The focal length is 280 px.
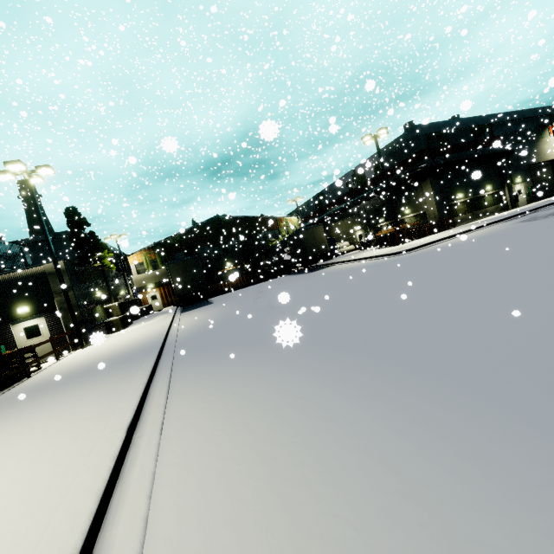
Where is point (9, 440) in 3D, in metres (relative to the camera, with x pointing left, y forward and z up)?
(4.62, 4.79, -2.82)

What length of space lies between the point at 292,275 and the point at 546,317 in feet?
82.2

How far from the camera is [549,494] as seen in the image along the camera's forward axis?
5.99 feet

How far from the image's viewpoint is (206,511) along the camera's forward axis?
2.47 m

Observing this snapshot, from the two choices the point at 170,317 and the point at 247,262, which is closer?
the point at 170,317

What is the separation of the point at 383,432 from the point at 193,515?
76.4 inches

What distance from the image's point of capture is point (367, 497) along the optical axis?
2.17m

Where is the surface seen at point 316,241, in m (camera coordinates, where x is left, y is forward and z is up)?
(-3.73, 26.27, 3.41)

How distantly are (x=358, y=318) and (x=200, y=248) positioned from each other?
33.7 metres

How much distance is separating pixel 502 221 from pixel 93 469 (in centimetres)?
2839

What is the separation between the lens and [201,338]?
10.3m

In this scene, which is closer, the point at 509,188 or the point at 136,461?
the point at 136,461

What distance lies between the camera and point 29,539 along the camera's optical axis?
2.36 m

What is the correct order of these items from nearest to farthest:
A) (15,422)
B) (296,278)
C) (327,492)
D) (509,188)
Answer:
(327,492), (15,422), (296,278), (509,188)

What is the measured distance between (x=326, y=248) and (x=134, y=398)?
23.3 meters

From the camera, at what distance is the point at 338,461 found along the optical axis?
260 cm

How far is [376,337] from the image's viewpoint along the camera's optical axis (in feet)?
17.9

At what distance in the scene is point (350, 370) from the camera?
14.3ft

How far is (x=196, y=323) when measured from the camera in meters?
14.4

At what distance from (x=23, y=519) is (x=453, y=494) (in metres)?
3.82

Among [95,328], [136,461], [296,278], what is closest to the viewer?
[136,461]

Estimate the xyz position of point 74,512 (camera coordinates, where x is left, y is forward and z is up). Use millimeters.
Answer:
(1823, 2498, -2119)
